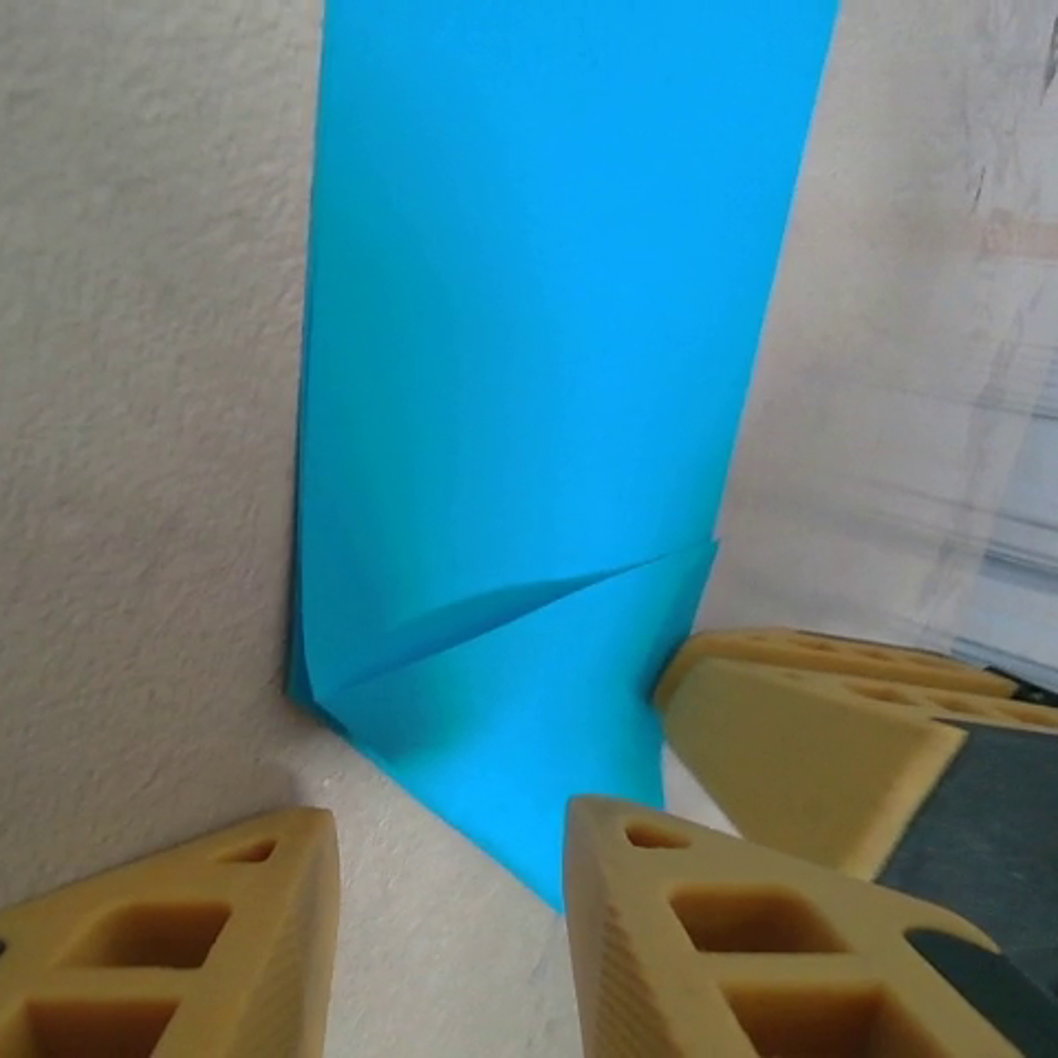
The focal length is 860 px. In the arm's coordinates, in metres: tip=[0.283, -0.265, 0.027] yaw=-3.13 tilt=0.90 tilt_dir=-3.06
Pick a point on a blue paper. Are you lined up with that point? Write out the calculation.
Blue paper: at (556, 177)
Spot straight below the gripper: (364, 791)
Error right in the image: about 0.031 m
Error up in the image: about 0.067 m
Image right, in the arm's axes = (cos(yaw), sin(yaw)) = (cos(-3.13), sin(-3.13)) = (-1.000, -0.012)
Image up, in the arm's axes = (-sin(yaw), cos(yaw)) = (0.012, -1.000)
Move = error right * image right + error up * image up = 0.031 * (-1.000, -0.012) + 0.067 * (0.012, -1.000) = (-0.030, -0.067) m
Goal = tip + move = (0.283, -0.265) + (-0.030, -0.067) = (0.253, -0.332) m
Length of the move = sqrt((-0.030)^2 + (-0.067)^2) = 0.073 m
Lined up (within 0.02 m)? 0.073 >= 0.02, so no
